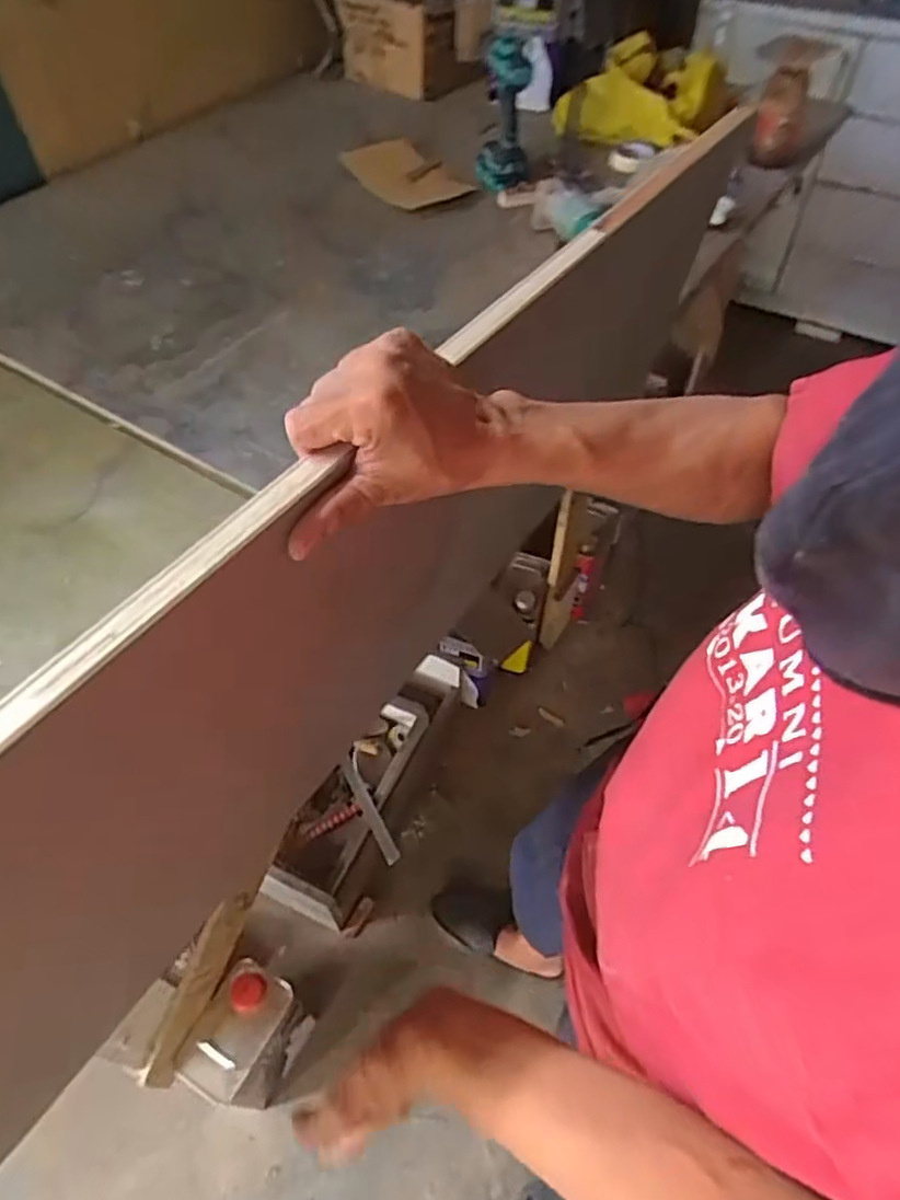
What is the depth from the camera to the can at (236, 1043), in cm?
113.8
